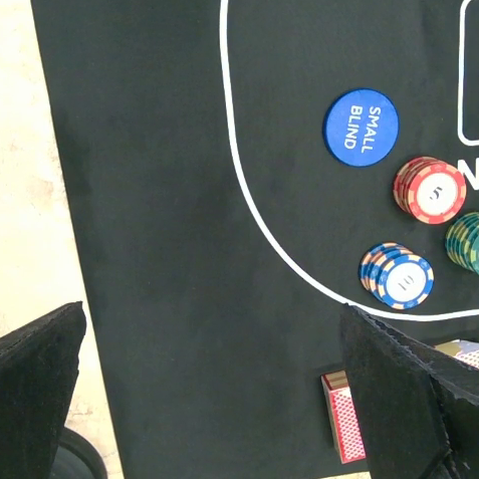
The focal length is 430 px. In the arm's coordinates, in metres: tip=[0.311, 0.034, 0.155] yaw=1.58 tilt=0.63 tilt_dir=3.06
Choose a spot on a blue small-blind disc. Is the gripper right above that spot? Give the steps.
Blue small-blind disc: pixel (362, 120)
Where the gripper would land: (206, 232)
Gap right in the picture ≈ 0.100 m
Gap up in the picture ≈ 0.073 m
Picture right, in the arm's axes = (cos(yaw), sin(yaw)) = (cos(1.58), sin(1.58)) = (-0.009, 1.000)
Picture up, in the arm's axes = (-sin(yaw), cos(yaw)) = (-1.000, -0.009)
Move = gap right × picture right + gap up × picture up = 0.100 × (-0.009, 1.000) + 0.073 × (-1.000, -0.009) = (-0.074, 0.099) m
Goal = tip + move = (0.311, 0.034) + (-0.074, 0.099) = (0.237, 0.133) m
Length of the move = √((-0.074)² + 0.099²) = 0.124 m
Lined up (within 0.02 m)? 0.124 ≥ 0.02, so no
